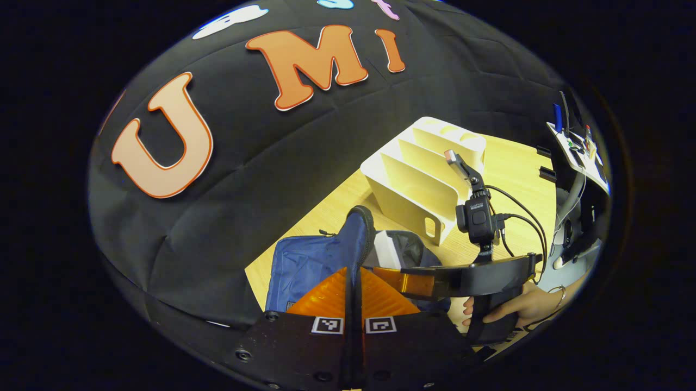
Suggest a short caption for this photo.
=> Gripper camera view of a tabletop
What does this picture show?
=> A fisheye view from a gripper-mounted camera shows a light wooden table with a cream divided rack and a blue fabric item on it, a hand holding another device at the right, and large letters spelling UMI on a black cloth backdrop.
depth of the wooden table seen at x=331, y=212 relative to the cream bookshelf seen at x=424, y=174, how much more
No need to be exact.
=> 0.26 metres
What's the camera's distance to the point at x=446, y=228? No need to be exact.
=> 0.39 metres
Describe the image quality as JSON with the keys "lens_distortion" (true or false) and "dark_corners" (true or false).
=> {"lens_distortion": true, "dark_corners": true}
